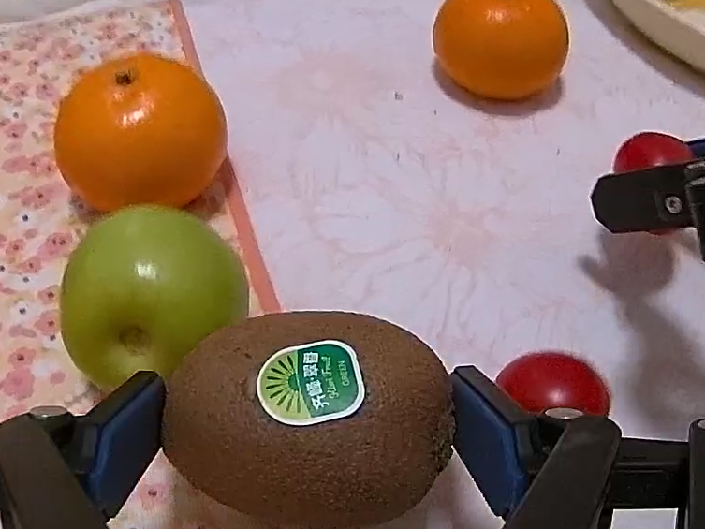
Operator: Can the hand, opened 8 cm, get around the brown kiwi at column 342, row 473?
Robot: Yes
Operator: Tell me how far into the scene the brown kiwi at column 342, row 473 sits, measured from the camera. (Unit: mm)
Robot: About 127 mm
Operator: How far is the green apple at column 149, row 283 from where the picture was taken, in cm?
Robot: About 17.3 cm
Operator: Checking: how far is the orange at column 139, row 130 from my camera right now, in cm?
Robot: About 22.2 cm
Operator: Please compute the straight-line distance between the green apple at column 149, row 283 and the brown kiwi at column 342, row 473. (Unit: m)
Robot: About 0.073 m
